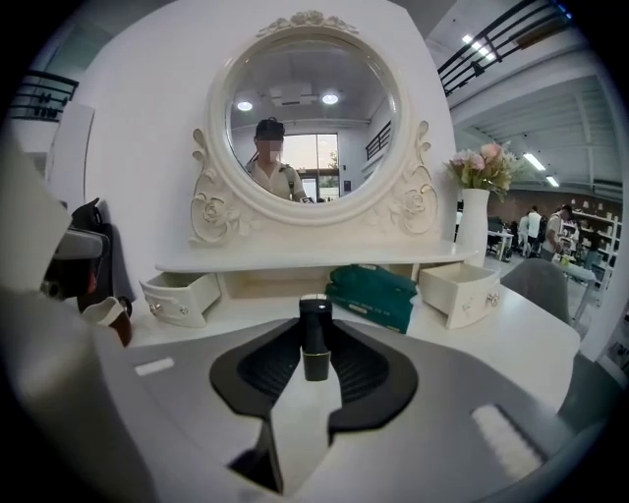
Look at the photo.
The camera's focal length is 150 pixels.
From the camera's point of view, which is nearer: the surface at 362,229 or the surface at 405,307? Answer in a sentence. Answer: It looks like the surface at 405,307 is nearer.
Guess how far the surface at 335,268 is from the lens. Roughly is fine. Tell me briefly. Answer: Looks like 280 millimeters.
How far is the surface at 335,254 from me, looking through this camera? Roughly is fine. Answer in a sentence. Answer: The camera is 280 millimeters from the surface at 335,254.
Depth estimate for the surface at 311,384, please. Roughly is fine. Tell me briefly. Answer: 129 millimeters, roughly.
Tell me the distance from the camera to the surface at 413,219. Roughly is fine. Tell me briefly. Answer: Roughly 342 millimeters from the viewpoint.
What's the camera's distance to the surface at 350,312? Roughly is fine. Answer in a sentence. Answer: The depth is 245 millimeters.
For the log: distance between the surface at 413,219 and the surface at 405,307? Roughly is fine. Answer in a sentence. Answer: I get 258 millimeters.
